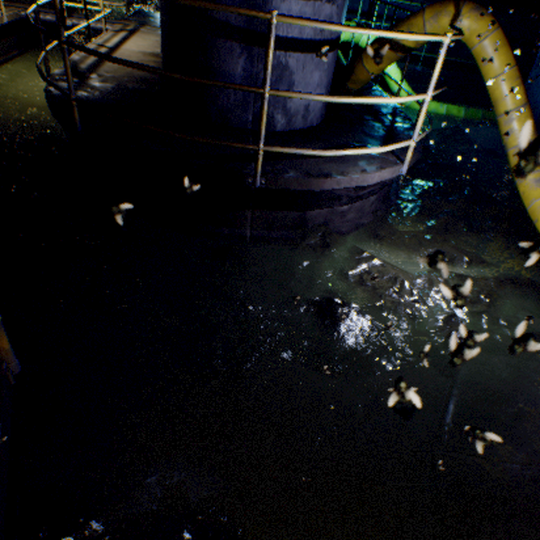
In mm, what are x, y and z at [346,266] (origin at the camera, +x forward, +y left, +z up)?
(4476, -829, 7)

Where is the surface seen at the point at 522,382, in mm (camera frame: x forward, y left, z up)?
(3359, -2142, -956)

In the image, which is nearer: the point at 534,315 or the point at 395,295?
the point at 395,295

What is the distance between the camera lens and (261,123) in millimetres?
3831

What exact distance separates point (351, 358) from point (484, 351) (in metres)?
1.29

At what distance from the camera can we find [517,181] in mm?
5863

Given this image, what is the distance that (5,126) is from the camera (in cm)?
704

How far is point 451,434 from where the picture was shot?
287 centimetres

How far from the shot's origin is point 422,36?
396 cm

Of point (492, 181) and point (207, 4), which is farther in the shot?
point (492, 181)

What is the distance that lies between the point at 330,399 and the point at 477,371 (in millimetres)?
1346

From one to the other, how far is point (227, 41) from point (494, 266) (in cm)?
387

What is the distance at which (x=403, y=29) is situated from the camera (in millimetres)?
6141

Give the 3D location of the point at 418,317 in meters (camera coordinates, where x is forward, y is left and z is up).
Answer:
(3.89, -1.42, -0.47)

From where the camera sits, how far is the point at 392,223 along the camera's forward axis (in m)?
5.48

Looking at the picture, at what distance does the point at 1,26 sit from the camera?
877cm

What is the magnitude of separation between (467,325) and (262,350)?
2.02m

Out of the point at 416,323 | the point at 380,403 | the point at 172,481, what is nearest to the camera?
the point at 172,481

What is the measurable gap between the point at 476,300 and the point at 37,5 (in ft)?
19.7

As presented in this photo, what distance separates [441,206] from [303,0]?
2920mm

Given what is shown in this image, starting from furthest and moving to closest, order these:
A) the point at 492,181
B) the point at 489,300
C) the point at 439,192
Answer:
the point at 492,181, the point at 439,192, the point at 489,300

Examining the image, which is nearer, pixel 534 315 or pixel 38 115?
pixel 534 315

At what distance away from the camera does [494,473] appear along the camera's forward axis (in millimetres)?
2610
